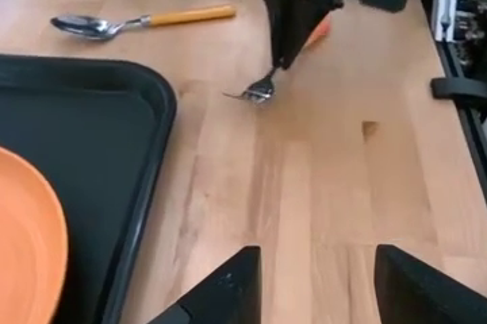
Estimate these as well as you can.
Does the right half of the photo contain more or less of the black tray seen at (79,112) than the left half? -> less
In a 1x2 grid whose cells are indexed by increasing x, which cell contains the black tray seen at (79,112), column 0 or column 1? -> column 0
